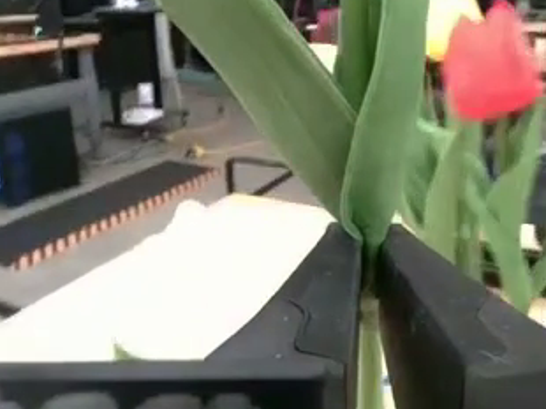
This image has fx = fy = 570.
The red tulip located at [490, 69] measures 3.4 cm across.
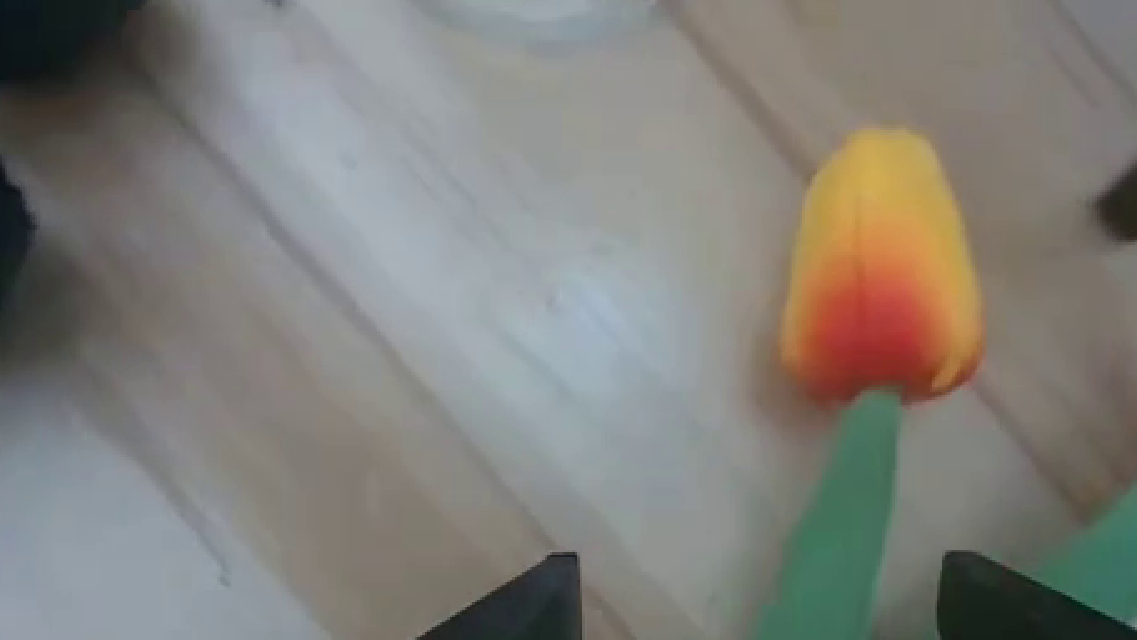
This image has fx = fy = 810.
The orange tulip located at [885, 301] measures 2.6 cm across.
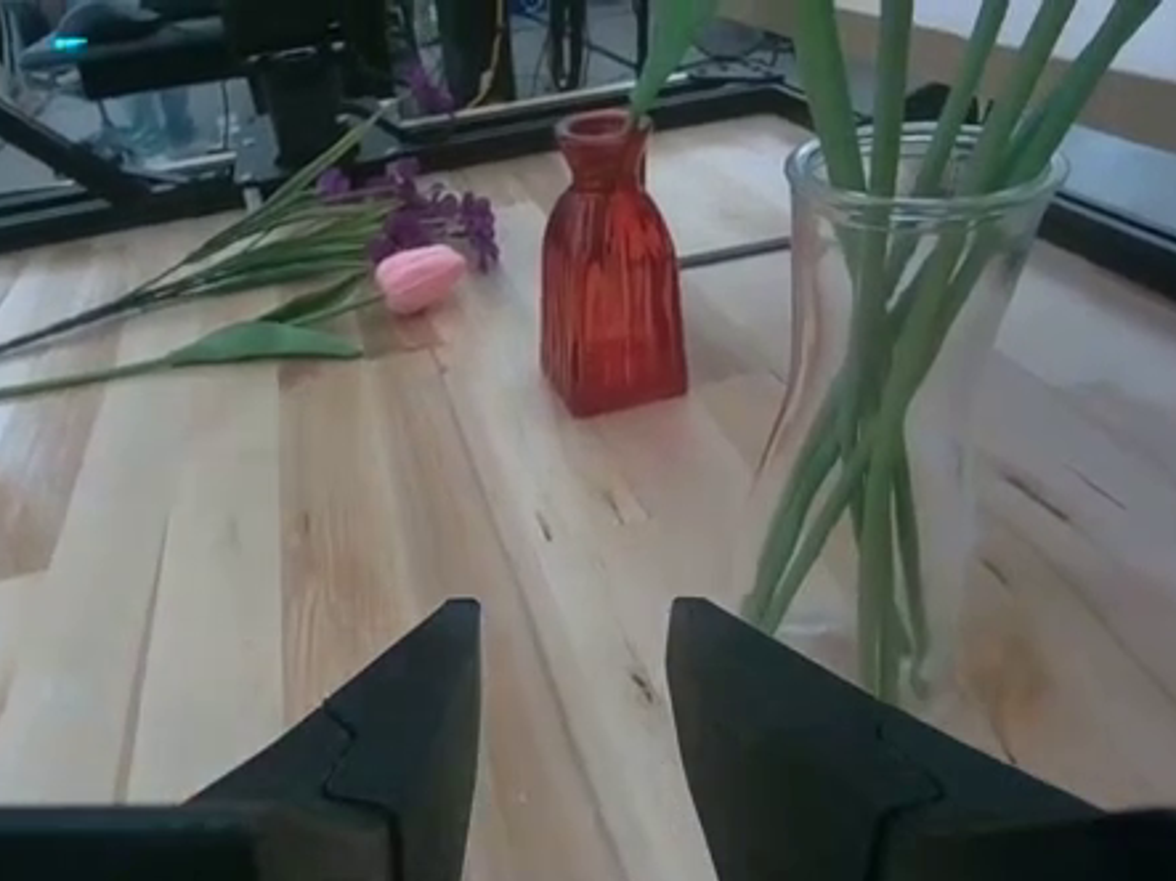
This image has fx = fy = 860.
The red vase located at [611, 346] measures 5.4 cm across.
